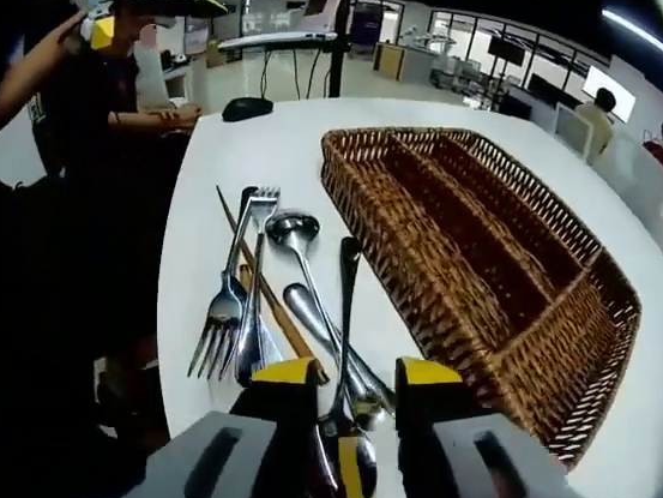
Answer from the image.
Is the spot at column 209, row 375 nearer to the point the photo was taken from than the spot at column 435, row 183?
Yes.

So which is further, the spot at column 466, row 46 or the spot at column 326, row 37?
The spot at column 466, row 46.

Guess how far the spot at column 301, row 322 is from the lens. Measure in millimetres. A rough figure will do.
About 167 millimetres.

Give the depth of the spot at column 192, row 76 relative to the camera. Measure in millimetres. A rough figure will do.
About 1379 millimetres.

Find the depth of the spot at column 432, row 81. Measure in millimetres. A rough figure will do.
About 3693 millimetres.

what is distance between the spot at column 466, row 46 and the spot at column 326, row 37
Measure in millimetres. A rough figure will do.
About 5203 millimetres.

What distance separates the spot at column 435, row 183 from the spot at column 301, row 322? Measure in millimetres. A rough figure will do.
About 174 millimetres.

